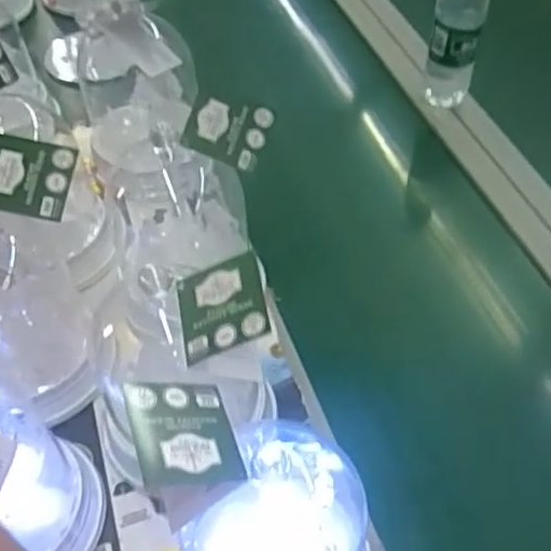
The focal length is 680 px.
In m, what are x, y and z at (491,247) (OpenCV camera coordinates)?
(0.375, -0.046, 1.159)

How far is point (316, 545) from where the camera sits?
1.716 ft

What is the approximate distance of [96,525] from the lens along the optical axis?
0.566 m

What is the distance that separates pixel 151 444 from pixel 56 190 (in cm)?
26.0

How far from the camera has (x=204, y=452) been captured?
0.393 m

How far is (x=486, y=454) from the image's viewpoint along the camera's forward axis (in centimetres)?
126.3

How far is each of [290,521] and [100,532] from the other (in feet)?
0.527

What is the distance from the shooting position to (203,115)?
0.594 meters

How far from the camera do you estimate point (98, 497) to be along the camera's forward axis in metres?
0.583

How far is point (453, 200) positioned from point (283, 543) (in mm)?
752

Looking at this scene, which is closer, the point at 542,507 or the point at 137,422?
the point at 137,422

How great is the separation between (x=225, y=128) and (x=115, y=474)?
316 millimetres

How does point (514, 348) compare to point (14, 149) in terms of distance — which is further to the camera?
point (514, 348)

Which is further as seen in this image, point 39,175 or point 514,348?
point 514,348

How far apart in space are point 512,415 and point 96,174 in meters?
0.854

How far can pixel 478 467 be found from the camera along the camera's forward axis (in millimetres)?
1262

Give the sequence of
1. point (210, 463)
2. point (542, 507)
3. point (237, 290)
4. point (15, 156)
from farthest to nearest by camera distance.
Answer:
1. point (542, 507)
2. point (15, 156)
3. point (237, 290)
4. point (210, 463)

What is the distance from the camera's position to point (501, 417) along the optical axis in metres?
1.255

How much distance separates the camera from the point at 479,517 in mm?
1229

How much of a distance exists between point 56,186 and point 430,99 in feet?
1.902

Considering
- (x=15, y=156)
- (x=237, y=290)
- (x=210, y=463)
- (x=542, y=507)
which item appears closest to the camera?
(x=210, y=463)

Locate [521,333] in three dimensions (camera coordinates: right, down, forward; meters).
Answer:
(0.457, 0.110, 1.224)

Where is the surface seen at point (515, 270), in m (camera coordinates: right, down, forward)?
(0.421, -0.008, 1.161)
